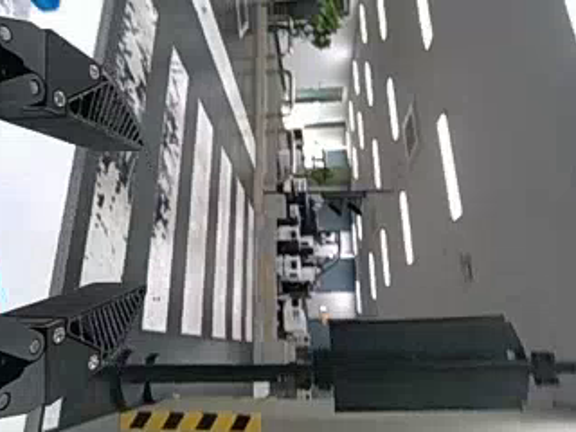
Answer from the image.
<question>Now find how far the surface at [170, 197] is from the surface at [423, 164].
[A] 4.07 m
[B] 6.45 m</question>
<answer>A</answer>
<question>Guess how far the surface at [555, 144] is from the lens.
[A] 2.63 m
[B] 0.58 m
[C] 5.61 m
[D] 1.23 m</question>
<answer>A</answer>
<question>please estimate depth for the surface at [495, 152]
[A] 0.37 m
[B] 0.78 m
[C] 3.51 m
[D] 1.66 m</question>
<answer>C</answer>
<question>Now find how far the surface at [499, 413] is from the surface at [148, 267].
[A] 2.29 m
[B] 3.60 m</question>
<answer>A</answer>
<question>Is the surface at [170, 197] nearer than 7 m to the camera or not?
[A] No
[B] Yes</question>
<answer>B</answer>
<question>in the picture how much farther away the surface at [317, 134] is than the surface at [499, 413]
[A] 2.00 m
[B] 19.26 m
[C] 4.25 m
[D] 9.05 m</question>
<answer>D</answer>
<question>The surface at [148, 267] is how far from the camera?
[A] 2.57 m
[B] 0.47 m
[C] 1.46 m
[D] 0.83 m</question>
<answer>A</answer>
